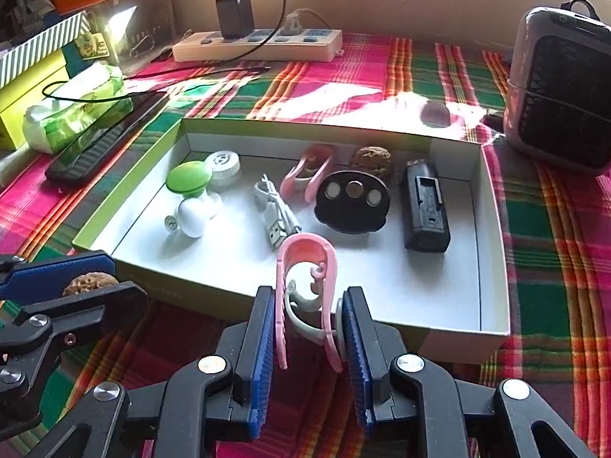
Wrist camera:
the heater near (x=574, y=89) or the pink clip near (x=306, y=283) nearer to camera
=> pink clip
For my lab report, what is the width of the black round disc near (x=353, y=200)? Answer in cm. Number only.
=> 4.6
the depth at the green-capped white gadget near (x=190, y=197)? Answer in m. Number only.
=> 0.219
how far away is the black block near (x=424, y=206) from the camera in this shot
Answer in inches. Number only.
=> 8.0
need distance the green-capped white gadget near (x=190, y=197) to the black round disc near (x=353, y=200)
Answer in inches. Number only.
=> 4.1
